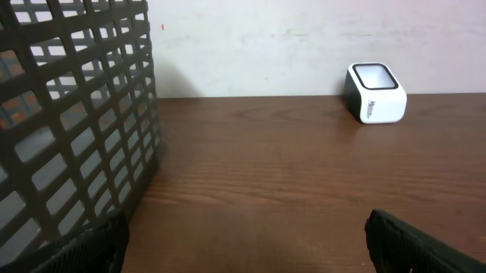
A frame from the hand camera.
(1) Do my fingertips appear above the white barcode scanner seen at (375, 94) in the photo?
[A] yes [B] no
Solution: B
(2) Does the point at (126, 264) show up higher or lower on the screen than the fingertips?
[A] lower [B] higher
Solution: A
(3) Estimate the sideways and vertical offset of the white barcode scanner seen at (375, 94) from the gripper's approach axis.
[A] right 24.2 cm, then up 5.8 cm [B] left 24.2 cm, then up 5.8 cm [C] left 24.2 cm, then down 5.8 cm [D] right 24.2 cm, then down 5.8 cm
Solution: D
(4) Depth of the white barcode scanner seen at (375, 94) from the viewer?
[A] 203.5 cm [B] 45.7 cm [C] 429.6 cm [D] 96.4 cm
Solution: B
